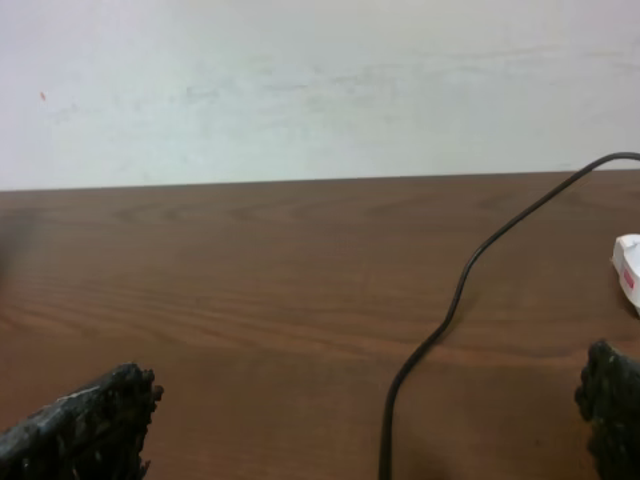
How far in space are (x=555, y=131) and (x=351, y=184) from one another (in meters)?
0.275

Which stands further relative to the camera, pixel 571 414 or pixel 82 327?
pixel 82 327

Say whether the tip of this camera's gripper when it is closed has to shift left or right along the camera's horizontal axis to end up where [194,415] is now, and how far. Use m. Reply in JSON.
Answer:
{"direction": "left", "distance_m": 0.097}

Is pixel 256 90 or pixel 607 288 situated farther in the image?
pixel 256 90

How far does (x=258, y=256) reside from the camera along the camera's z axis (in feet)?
1.624

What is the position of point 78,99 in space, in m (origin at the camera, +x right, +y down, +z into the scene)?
(-0.384, -0.225, 0.716)

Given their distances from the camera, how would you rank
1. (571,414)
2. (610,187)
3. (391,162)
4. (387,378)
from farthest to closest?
1. (391,162)
2. (610,187)
3. (387,378)
4. (571,414)

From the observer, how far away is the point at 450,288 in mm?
386

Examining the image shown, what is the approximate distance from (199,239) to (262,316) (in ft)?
0.655

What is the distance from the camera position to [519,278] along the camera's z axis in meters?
0.380

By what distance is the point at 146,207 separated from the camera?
683mm

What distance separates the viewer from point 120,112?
0.704 meters

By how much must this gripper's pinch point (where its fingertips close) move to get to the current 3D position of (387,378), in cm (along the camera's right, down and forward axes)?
(4.2, 6.6, 21.8)

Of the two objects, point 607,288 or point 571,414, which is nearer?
point 571,414

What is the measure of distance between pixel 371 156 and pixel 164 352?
37.5cm

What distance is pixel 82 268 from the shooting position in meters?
0.550

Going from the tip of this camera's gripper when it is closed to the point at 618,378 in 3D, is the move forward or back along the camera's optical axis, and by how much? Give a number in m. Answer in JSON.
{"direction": "back", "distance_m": 0.017}

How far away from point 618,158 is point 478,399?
402 millimetres

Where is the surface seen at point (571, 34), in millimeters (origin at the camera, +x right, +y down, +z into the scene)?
(283, -232, 461)

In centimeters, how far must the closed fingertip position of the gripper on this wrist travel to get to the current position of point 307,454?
20.5

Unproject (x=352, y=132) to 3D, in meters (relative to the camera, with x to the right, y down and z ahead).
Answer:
(0.047, -0.150, 0.601)

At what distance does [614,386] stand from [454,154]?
528 mm

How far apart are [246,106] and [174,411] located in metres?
0.440

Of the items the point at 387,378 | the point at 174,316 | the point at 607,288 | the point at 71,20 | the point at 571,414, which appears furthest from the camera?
the point at 71,20

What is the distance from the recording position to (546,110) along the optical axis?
0.507m

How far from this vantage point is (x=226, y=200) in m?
0.654

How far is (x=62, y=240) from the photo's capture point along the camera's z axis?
2.076ft
